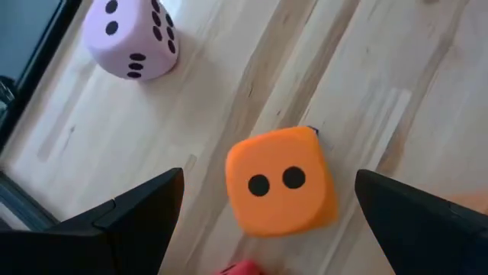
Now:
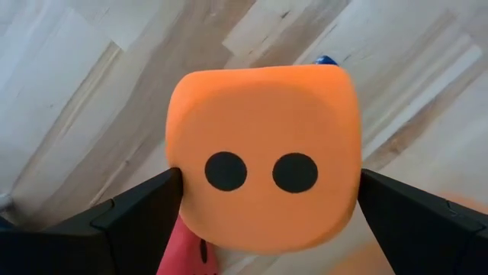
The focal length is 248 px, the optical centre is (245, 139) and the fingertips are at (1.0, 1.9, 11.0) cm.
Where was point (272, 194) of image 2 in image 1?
[284, 192]
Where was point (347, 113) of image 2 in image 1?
[311, 142]
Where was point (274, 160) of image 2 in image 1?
[282, 172]
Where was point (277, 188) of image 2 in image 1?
[286, 188]
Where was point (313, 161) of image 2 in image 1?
[301, 168]
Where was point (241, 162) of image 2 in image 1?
[265, 178]
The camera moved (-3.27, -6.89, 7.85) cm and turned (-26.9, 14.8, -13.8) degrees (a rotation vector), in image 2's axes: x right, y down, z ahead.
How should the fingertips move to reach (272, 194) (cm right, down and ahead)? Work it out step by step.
Match in image 1: (284, 192)
Lens distortion: small
Corrected for the turn = (284, 192) rotated by (26.9, -14.8, 13.8) degrees = (220, 74)
Disparity in y = 74 - 194 = -120 px
Pixels from centre = 74 - 139 = -65 px
Depth = (focal length · move down - pixels from centre · move ahead) / disparity = (248 · (-6.89) - (-65) · 7.85) / (-120) = (-1708.72 - (-510.25)) / (-120) = -1198.47 / (-120) = 10.0 cm
Right of the camera = (x - centre x) · depth / focal length = (272 - 245) · 10.0 / 248 = 1.1 cm
Down from the camera = (y - centre y) · depth / focal length = (194 - 139) · 10.0 / 248 = 2.2 cm
Offset = (right, down, depth) - fingertips = (1.1, 2.2, 10.0) - (1.0, 1.9, 11.0) = (0.1, 0.3, -1.0) cm
Between the fingers? yes
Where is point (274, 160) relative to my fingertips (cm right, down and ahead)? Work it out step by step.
Match in image 1: (282, 172)
Lens distortion: small
Corrected for the turn = (282, 172) rotated by (26.9, -14.8, 13.8) degrees = (223, 53)
Disparity in y = 53 - 160 = -107 px
Pixels from centre = 53 - 139 = -86 px
Depth = (focal length · move down - pixels from centre · move ahead) / disparity = (248 · (-6.89) - (-86) · 7.85) / (-107) = (-1708.72 - (-675.1)) / (-107) = -1033.62 / (-107) = 9.7 cm
Right of the camera = (x - centre x) · depth / focal length = (274 - 245) · 9.7 / 248 = 1.1 cm
Down from the camera = (y - centre y) · depth / focal length = (160 - 139) · 9.7 / 248 = 0.8 cm
Offset = (right, down, depth) - fingertips = (1.1, 0.8, 9.7) - (1.0, 1.9, 11.0) = (0.1, -1.1, -1.3) cm
Between the fingers? maybe
